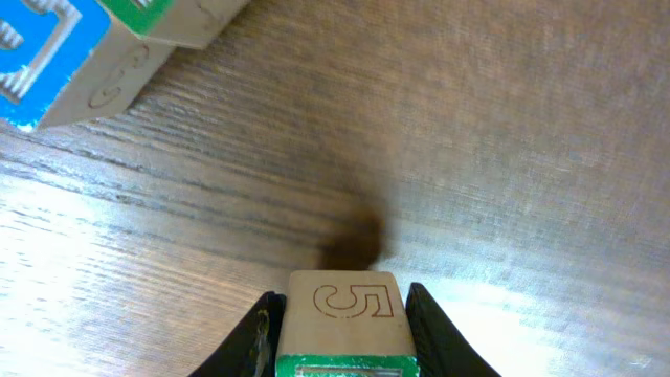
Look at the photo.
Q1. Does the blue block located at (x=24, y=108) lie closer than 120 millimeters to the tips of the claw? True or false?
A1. True.

